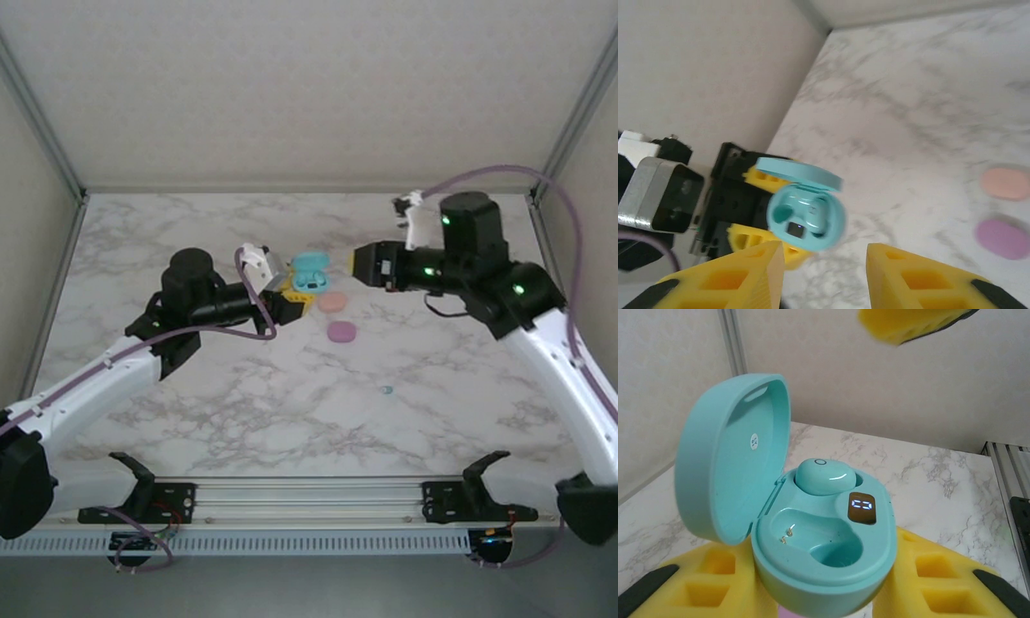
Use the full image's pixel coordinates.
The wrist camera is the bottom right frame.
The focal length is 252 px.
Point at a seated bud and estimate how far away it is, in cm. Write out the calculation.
Location: (822, 476)
Edges: (794, 477), (856, 477)
Size in pixels = 856 − 794 = 62 px
Actual size ≈ 2.1 cm
Depth = focal length × actual size / size in pixels = 252 × 2.1 / 62 = 8.5 cm
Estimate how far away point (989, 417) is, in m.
0.62
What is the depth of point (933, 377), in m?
0.61
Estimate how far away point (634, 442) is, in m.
0.52
